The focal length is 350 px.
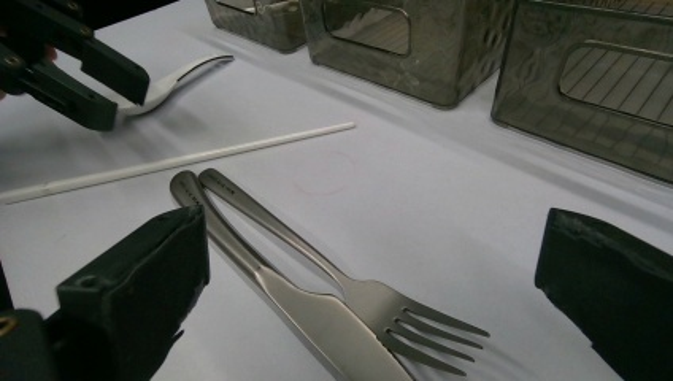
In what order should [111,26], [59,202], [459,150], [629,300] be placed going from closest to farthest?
[629,300], [459,150], [59,202], [111,26]

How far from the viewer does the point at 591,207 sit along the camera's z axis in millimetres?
169

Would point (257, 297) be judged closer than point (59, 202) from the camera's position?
Yes

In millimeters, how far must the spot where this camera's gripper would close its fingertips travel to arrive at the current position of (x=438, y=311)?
64

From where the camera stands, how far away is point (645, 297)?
62 millimetres

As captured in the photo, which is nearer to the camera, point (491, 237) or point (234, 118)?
point (491, 237)

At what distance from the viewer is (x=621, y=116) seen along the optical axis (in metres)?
0.171

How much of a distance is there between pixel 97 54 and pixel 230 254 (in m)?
0.152

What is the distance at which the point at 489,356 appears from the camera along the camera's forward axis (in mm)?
131

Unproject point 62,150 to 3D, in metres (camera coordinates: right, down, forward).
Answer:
(-0.223, -0.033, 0.279)

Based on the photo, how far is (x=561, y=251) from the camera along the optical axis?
0.077m

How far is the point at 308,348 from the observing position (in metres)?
0.142

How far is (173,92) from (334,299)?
0.262 metres

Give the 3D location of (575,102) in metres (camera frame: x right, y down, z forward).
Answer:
(0.128, -0.047, 0.183)

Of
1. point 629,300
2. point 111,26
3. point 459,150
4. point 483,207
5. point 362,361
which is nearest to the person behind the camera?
point 629,300

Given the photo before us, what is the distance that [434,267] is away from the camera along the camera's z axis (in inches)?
6.28

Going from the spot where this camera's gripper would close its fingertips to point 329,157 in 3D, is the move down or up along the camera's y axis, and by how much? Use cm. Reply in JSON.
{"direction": "up", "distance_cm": 2.7}

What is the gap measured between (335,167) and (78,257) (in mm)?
158

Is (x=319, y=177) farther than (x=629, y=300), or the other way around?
(x=319, y=177)

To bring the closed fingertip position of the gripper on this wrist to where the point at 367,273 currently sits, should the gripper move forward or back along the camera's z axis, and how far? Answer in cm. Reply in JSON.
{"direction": "forward", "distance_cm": 5.0}

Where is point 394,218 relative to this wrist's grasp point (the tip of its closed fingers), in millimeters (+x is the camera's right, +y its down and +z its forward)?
(22, 8, 70)

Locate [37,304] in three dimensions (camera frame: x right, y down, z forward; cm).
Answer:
(-15.6, 5.9, 17.9)

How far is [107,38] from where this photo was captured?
45.5cm

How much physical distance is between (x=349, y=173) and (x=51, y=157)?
0.244 meters

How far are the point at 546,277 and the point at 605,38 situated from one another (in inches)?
5.58

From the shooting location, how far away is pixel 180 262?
68 mm

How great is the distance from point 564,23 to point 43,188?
34.1cm
